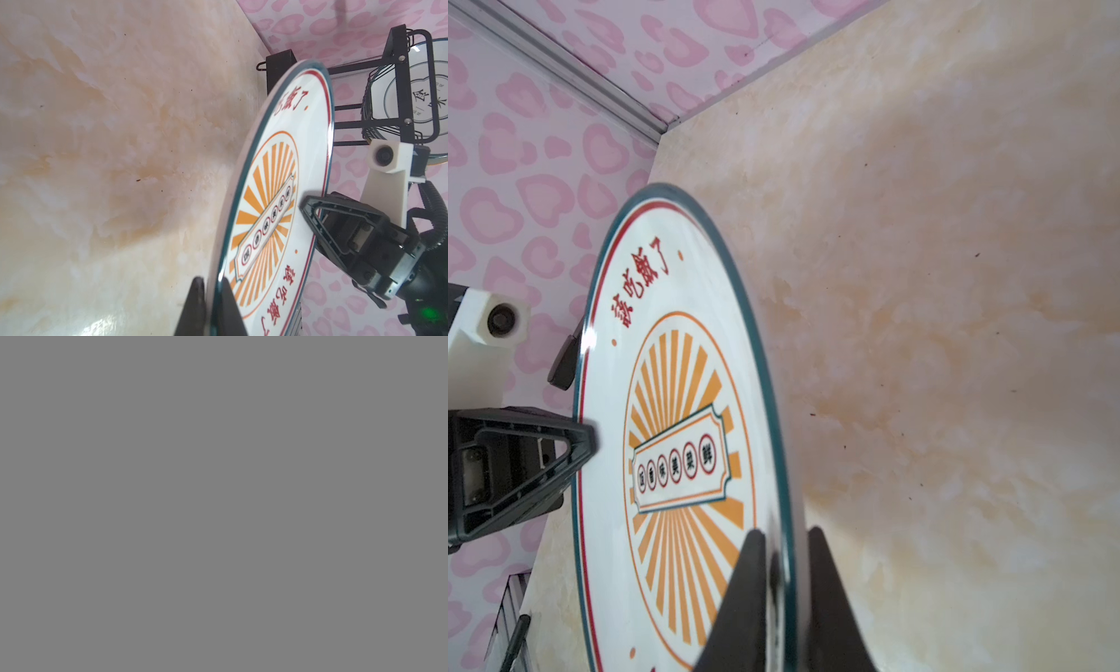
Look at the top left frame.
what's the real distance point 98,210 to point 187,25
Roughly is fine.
23 centimeters
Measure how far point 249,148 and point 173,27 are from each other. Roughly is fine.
22 centimeters
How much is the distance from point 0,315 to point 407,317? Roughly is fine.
38 centimeters
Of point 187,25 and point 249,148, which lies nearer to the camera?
point 249,148
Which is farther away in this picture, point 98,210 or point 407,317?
point 407,317
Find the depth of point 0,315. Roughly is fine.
11 centimeters
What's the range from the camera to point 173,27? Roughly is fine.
25 centimeters
